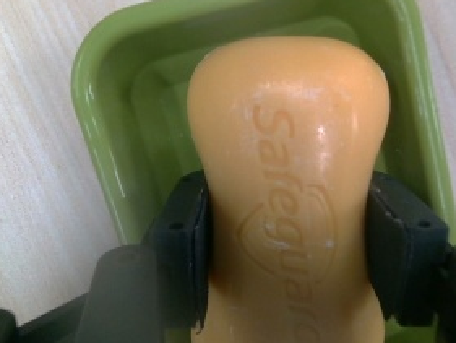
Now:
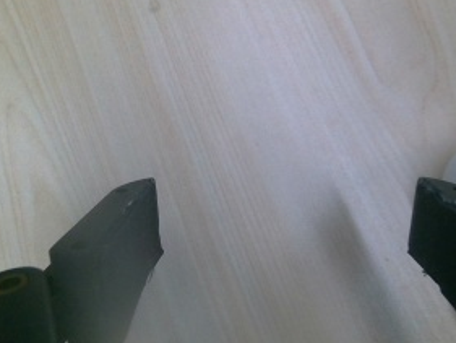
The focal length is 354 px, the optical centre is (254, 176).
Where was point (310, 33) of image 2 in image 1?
out of view
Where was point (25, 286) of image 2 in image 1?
on the gripper
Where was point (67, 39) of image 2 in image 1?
out of view
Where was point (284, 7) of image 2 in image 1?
out of view
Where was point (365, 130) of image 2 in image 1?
[39, 6]
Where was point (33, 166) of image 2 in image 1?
out of view
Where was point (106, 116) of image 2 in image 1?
out of view
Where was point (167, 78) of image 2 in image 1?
out of view
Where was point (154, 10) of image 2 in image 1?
out of view
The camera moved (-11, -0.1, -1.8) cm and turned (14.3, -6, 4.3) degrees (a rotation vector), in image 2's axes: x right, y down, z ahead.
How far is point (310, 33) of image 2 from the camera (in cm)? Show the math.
Same point in image 1: out of view, so can't triangulate
Depth by eye ≈ 15.9 cm
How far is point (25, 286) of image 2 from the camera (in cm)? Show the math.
Same point in image 1: it moves with the camera, so can't triangulate
Depth by eye ≈ 6.2 cm
